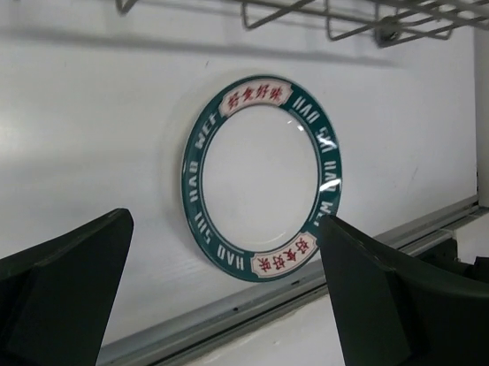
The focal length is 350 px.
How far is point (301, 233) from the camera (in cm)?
37.8
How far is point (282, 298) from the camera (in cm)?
38.1
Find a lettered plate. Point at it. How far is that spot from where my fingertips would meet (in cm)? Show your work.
Where the fingertips would meet: at (222, 218), depth ≈ 14.9 cm
Lettered plate: at (259, 178), depth ≈ 34.7 cm
Ahead = object depth - fingertip depth = 34.7 - 14.9 = 19.8 cm
Right of the fingertips ≈ 2.8 cm
Down from the fingertips ≈ -1.8 cm
Straight-line distance = sqrt(ahead^2 + right^2 + down^2) = sqrt(19.8^2 + 2.8^2 + (-1.8)^2) = 20.1 cm
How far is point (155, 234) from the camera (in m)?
0.293
